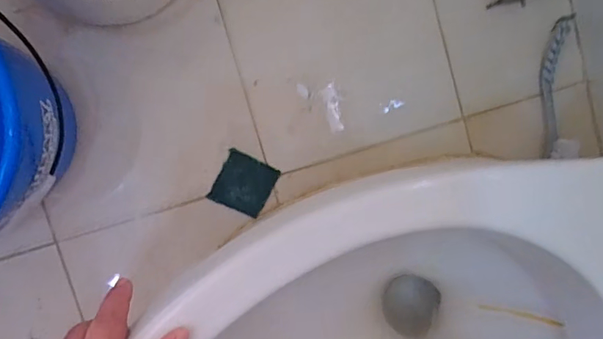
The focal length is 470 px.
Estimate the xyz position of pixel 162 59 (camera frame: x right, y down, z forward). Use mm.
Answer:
(-188, -150, 633)

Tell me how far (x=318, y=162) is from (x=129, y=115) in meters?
0.270

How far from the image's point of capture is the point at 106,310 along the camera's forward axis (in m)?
0.286

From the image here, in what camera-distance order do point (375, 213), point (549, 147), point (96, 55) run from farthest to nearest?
1. point (549, 147)
2. point (96, 55)
3. point (375, 213)

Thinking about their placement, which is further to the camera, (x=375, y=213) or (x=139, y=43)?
(x=139, y=43)

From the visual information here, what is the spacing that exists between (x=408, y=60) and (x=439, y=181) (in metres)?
0.448

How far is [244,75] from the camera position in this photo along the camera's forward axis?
0.645m

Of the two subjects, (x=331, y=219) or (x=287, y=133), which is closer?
(x=331, y=219)

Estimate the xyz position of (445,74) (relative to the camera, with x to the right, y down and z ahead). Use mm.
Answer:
(216, -142, 700)

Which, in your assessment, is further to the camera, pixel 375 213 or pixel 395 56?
pixel 395 56

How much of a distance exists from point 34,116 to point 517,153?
2.077 ft

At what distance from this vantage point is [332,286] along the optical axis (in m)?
0.493

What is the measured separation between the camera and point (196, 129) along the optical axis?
2.119 ft

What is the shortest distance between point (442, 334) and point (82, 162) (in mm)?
505

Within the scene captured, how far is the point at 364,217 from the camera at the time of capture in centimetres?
28.2

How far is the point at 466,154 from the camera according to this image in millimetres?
705

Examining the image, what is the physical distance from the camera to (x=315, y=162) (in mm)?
674

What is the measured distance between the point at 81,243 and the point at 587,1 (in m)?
0.810

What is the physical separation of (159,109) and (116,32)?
11.4 centimetres

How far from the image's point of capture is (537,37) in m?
0.697

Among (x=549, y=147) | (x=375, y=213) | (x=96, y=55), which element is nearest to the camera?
(x=375, y=213)

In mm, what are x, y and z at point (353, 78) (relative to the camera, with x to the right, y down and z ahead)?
(75, -133, 682)

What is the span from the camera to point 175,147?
0.646 m
